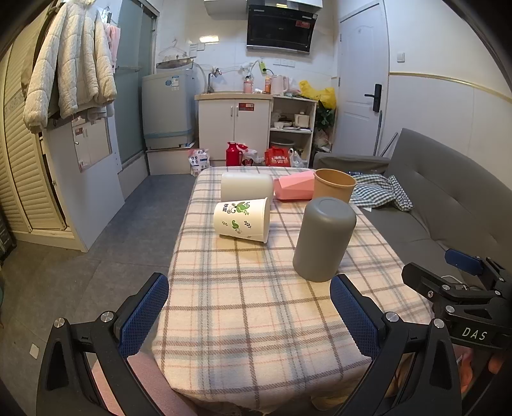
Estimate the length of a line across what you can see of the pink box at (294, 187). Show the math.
Actual size ≈ 6.1 cm
Edges: (293, 173), (295, 201)
Size in the image = √((295 - 293)² + (201 - 173)²) = 28 px
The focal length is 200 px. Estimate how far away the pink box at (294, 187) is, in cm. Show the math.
Distance = focal length · actual size / size in the image = 200 · 6.1 / 28 = 43.6 cm
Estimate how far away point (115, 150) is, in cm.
123.9
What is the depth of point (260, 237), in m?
0.294
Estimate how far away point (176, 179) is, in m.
1.824
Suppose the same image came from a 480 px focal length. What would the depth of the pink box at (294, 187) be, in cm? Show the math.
Distance = focal length · actual size / size in the image = 480 · 6.1 / 28 = 104.6 cm
